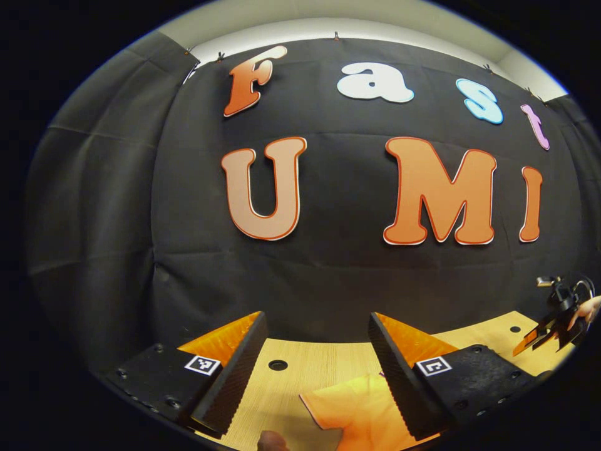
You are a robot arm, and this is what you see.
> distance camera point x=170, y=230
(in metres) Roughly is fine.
about 0.56 metres
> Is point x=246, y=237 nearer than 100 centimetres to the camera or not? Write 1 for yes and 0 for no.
1
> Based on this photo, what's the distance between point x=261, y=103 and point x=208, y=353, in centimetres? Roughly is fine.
about 68 centimetres
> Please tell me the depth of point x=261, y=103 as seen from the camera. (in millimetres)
about 519 millimetres
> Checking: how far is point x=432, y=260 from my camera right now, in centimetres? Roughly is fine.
about 45 centimetres
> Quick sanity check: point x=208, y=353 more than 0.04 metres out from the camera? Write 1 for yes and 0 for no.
1
